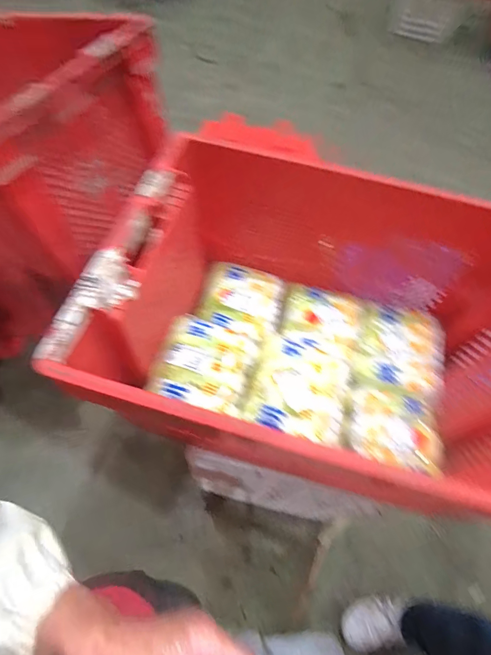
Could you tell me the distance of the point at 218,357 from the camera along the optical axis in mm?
563

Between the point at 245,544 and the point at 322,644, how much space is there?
11.96 inches

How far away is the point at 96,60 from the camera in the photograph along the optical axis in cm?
56.7

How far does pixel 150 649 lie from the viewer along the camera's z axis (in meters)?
0.25

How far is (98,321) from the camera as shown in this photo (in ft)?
1.38

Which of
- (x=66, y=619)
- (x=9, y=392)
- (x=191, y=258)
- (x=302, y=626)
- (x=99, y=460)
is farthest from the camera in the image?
(x=9, y=392)

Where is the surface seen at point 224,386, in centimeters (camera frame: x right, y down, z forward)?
(-3.1, 8.9, 55.0)

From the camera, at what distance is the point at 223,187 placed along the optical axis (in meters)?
0.60

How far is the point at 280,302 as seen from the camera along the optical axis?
0.72m

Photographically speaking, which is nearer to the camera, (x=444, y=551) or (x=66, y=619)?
(x=66, y=619)

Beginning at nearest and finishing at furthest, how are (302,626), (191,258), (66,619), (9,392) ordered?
1. (66,619)
2. (191,258)
3. (302,626)
4. (9,392)

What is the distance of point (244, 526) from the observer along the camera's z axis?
110.7 centimetres

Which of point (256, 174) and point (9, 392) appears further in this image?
point (9, 392)

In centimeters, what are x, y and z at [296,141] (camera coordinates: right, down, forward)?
(17.5, -63.6, 124.8)

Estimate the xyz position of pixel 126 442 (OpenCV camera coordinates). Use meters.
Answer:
(-0.393, 0.379, 1.199)

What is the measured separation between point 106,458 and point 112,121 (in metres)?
0.97

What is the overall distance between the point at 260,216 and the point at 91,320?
0.38 metres

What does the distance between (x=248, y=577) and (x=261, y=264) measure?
2.922 feet

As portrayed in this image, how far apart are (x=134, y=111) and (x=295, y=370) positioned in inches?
22.48

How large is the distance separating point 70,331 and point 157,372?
0.17 m

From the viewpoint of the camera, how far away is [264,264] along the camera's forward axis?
2.593 ft

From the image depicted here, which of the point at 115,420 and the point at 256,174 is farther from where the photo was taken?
the point at 115,420

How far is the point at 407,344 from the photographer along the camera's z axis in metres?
0.68
